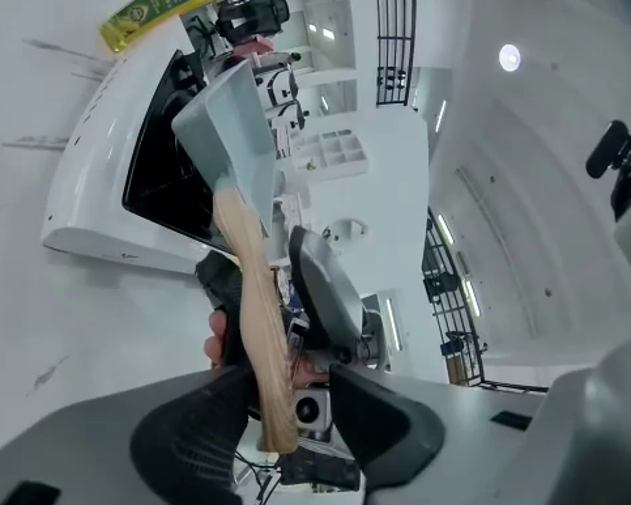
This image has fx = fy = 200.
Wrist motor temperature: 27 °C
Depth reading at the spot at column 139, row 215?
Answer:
0.11 m
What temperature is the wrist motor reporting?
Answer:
The wrist motor is reporting 27 °C.
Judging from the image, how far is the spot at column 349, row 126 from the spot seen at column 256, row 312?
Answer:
4.08 m
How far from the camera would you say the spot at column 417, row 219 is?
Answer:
2.70 m
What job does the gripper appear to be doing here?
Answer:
It seems to be holding a wooden-handled utensil at a pale container on a black cooktop.
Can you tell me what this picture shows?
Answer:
A sideways wide-angle view shows a dark two-jawed gripper holding a wooden handle near a pale container on a black and white stove, with a bright white room and black railings beyond.
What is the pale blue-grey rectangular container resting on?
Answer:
The black cooktop
